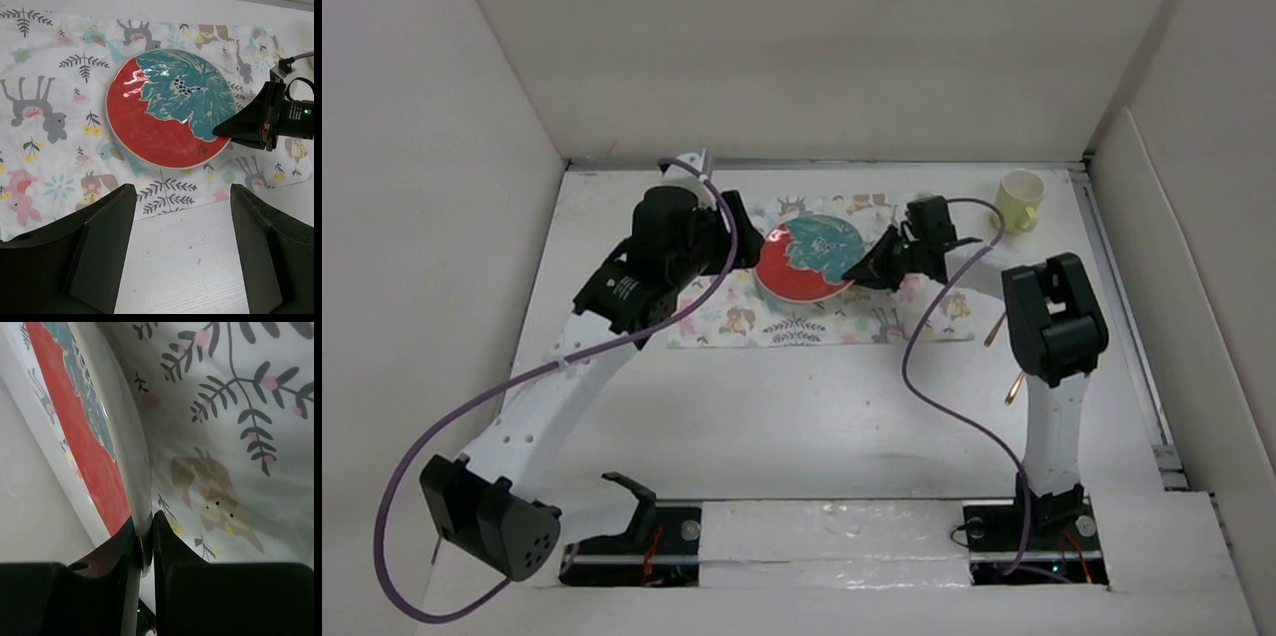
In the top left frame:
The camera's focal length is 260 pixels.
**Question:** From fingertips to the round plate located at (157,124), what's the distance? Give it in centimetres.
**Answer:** 29.4 centimeters

